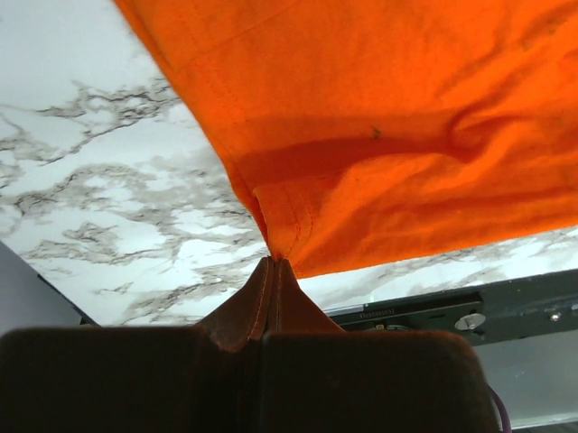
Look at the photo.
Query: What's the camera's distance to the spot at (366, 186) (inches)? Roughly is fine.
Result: 8 inches
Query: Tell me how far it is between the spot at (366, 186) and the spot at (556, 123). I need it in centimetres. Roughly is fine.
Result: 11 centimetres
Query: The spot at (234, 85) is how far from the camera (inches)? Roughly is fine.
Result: 7 inches
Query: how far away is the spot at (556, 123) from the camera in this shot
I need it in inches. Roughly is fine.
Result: 8 inches
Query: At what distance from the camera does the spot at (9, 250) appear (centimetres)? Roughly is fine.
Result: 24 centimetres
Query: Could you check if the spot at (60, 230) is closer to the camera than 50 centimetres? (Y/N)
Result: Y
